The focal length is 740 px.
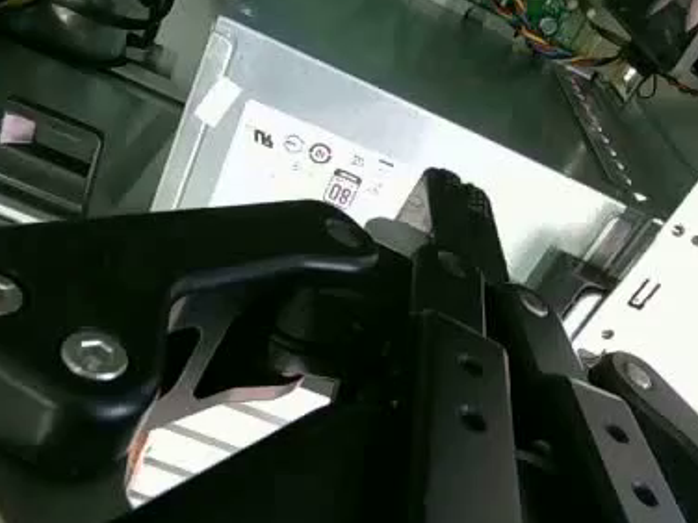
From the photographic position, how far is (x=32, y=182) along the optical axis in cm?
23.2

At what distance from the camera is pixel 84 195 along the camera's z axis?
0.234m

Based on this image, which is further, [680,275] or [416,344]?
[680,275]

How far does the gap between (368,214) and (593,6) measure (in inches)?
6.65

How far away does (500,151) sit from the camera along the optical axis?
0.698 ft

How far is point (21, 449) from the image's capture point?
0.234 feet

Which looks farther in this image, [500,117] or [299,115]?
[500,117]

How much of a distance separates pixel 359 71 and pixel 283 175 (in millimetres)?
38

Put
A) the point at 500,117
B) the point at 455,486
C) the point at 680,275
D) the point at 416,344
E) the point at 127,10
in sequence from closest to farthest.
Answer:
the point at 455,486
the point at 416,344
the point at 680,275
the point at 500,117
the point at 127,10

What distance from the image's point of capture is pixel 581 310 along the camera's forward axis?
0.738 ft

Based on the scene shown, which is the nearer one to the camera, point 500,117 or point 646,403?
point 646,403

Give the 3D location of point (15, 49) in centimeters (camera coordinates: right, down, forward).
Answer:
(-15.4, -9.9, 34.9)

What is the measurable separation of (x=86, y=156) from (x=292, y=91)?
6.9 cm

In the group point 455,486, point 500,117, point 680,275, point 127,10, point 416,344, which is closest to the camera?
point 455,486

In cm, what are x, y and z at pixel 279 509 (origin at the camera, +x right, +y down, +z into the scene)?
(-0.7, 2.4, 7.1)

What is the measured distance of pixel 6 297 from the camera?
77 mm

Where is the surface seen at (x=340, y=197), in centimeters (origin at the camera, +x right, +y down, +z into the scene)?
(-0.2, -1.9, 22.5)

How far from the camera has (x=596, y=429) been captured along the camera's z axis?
88mm

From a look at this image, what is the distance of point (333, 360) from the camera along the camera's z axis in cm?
11.1

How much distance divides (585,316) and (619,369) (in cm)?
11.6

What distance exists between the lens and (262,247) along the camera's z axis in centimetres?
10.3

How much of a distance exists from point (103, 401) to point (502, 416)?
0.044 metres

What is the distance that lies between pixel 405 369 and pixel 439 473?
22 mm
